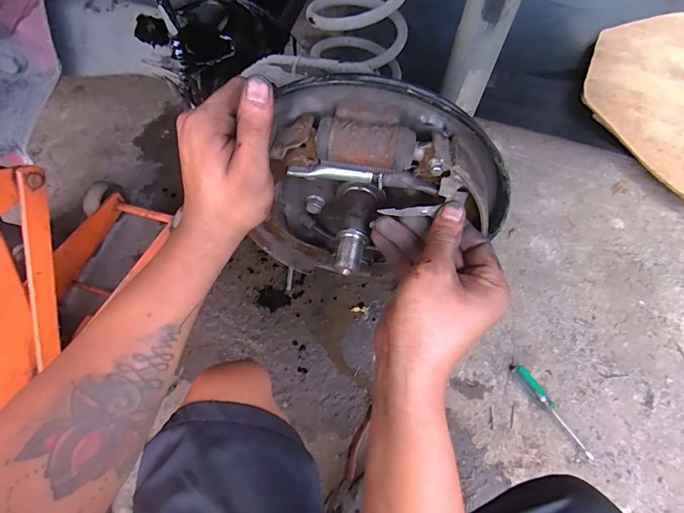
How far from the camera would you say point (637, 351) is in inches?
30.41

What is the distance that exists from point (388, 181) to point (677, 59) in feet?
4.67

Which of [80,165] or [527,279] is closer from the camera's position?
[527,279]

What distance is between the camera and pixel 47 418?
0.22 metres

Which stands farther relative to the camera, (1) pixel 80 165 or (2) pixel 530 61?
(2) pixel 530 61

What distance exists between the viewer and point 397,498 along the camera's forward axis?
0.24 m

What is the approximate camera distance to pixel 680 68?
1.15 metres

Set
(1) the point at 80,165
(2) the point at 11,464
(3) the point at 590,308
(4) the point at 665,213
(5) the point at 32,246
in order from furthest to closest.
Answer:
(1) the point at 80,165 > (4) the point at 665,213 > (3) the point at 590,308 > (5) the point at 32,246 > (2) the point at 11,464

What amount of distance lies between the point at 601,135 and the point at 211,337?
1.09 meters

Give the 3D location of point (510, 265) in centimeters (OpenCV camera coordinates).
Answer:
(37.4, 1.9, 86.2)

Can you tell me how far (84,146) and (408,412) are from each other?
117.4 cm

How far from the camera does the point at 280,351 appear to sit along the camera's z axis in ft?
2.53

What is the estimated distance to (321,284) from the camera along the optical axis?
0.84m

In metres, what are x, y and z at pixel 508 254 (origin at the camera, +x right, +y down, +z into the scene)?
(0.381, -0.004, 0.887)

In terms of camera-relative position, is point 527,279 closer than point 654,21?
Yes

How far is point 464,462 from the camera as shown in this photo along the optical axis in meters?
0.69

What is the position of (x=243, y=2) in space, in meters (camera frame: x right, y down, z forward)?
(-0.110, -0.284, 0.433)

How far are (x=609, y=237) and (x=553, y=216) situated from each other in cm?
12.8

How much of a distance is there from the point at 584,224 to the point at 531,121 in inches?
12.97

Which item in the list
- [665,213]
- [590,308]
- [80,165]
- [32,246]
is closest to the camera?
[32,246]

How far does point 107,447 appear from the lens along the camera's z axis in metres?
0.23

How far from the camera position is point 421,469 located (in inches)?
9.29

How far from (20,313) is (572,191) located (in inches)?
44.98
